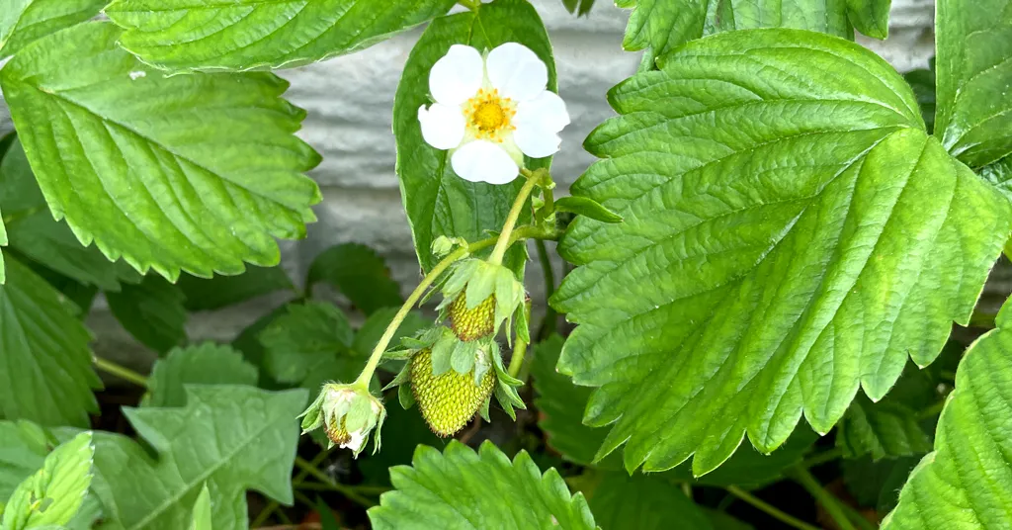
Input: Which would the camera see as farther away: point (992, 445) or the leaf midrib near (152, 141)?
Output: the leaf midrib near (152, 141)
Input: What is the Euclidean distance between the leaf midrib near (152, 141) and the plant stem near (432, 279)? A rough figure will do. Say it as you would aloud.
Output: eight centimetres
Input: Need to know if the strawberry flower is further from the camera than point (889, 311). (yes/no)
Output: yes
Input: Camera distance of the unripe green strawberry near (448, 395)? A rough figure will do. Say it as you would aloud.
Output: twenty centimetres
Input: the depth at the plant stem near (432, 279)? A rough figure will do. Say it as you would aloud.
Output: nineteen centimetres
